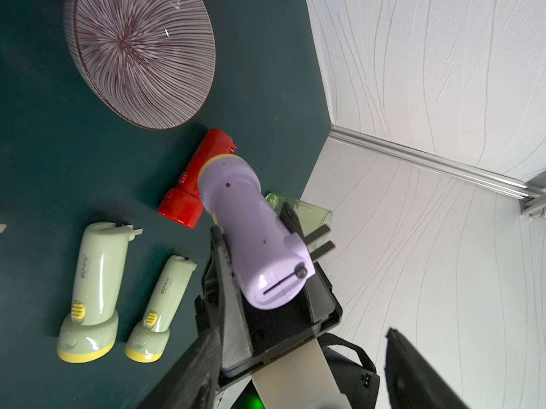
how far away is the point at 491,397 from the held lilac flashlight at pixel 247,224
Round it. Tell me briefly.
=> Looks like 74 cm.
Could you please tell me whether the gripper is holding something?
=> Yes, it is.
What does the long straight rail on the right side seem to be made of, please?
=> It seems to be metal.
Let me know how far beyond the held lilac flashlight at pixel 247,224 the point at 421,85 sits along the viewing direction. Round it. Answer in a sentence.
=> Depth difference is 34 cm.
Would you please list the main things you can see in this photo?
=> I can see a patterned round dish, a red flashlight, a lilac flashlight, two pale green flashlights, a translucent green item, a dark tabletop, a rail and parts of a gripper.
